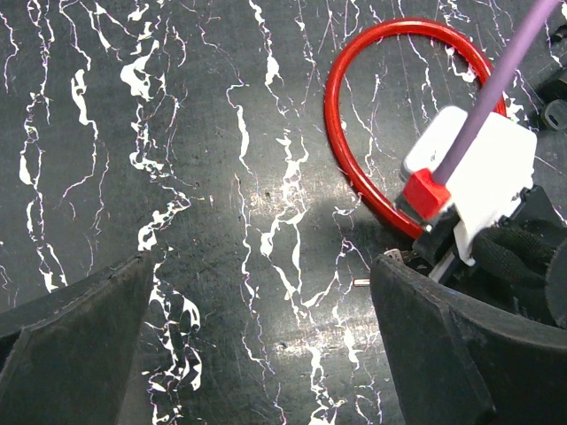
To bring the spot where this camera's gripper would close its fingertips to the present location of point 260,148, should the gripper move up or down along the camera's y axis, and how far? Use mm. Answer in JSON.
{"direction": "up", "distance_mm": 78}

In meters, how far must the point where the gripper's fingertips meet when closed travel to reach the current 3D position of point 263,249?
0.193

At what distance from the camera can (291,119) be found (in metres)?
0.356

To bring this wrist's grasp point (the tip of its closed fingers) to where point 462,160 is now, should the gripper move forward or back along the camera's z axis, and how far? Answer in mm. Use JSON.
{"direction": "forward", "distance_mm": 37}

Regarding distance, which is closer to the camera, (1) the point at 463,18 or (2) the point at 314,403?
(2) the point at 314,403

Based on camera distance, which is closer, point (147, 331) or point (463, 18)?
point (147, 331)

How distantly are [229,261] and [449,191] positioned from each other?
206 millimetres

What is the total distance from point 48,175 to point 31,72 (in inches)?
3.88

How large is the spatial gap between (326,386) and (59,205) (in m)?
0.284

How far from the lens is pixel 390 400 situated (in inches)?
13.33

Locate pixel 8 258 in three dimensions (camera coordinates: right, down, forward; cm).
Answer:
(-24.1, 4.0, 32.1)

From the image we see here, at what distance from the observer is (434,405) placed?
0.095 m

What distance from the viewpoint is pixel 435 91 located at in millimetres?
371

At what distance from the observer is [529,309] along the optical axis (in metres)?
0.205

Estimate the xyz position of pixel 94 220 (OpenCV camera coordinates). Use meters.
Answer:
(-0.168, 0.007, 0.331)

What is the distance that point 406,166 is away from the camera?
192mm

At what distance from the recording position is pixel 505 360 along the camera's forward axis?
0.068m

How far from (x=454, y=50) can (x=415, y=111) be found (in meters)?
0.074

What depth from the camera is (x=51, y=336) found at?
78mm

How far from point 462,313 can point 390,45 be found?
34.3 cm

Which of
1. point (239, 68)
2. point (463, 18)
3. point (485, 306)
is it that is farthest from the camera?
point (463, 18)

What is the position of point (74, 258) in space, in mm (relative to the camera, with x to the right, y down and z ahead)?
(-183, 40, 326)

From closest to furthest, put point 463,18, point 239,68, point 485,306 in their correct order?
point 485,306 < point 239,68 < point 463,18

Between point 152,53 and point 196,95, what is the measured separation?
57 mm

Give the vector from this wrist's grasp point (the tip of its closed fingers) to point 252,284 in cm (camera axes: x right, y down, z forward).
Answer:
(-1.8, 4.5, 18.9)

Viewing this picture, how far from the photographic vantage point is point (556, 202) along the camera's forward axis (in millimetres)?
371
